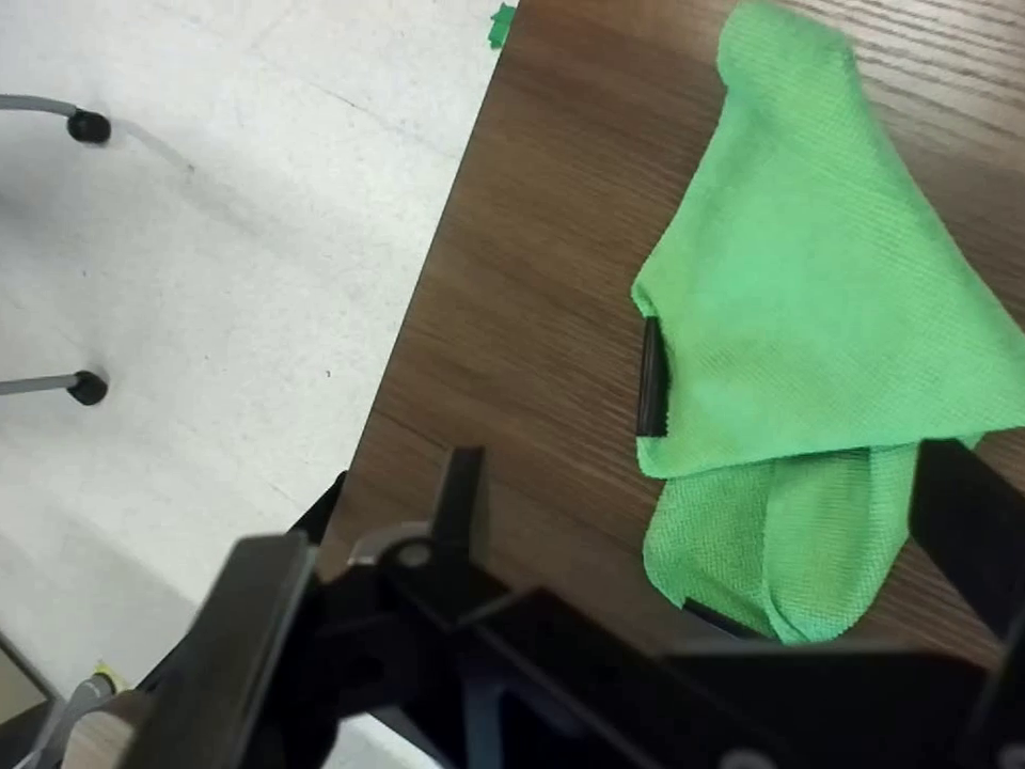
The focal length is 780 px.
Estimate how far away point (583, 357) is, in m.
0.338
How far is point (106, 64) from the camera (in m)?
1.308
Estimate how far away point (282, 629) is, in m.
0.100
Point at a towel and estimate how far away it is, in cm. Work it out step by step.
Pixel: (828, 288)
Edges: (742, 626), (904, 163)
Size in the image = √((904 − 742)² + (626 − 163)²) = 491 px
Physical size ≈ 18.6 cm
Distance from the camera = focal length × physical size / size in the image = 780 × 18.6 / 491 = 29.5 cm
